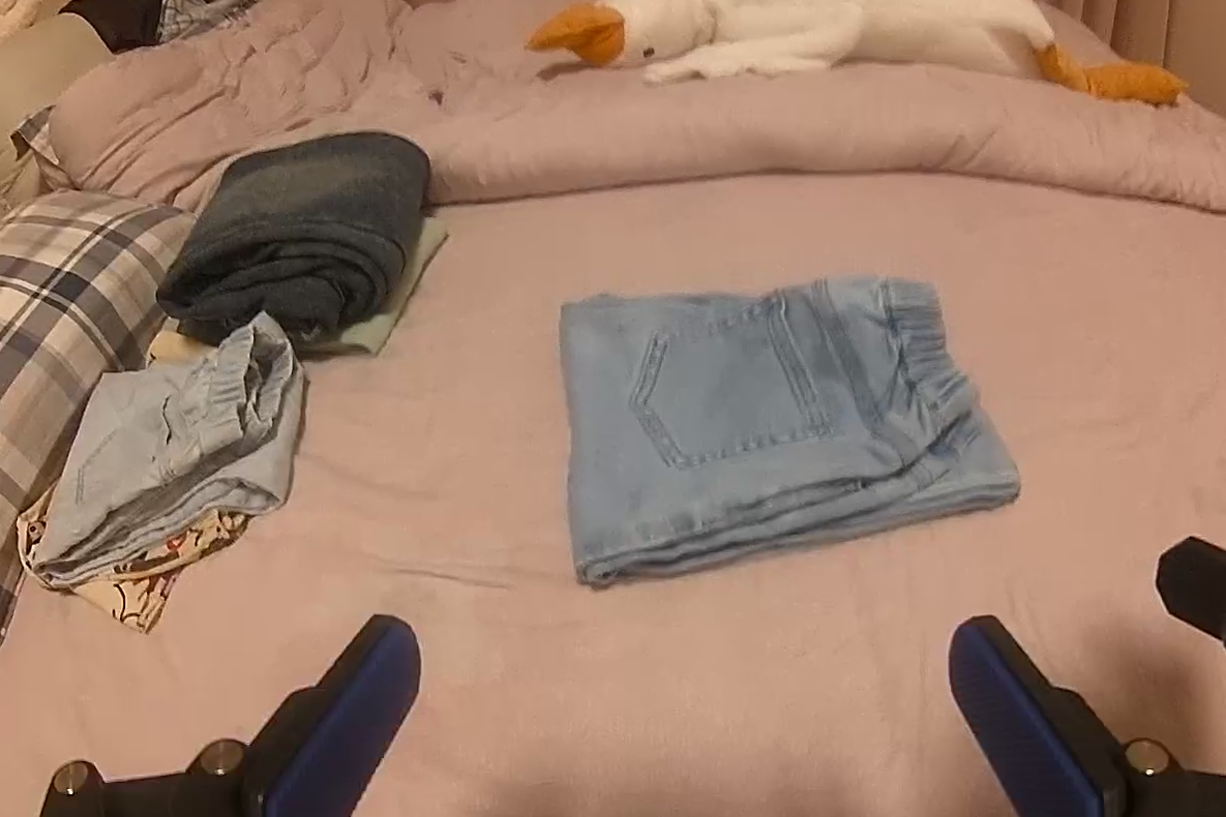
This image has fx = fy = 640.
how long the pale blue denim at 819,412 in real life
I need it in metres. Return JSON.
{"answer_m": 0.23}
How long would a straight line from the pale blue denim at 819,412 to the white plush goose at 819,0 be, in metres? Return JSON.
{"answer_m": 0.60}
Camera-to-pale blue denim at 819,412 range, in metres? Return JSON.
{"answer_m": 0.34}
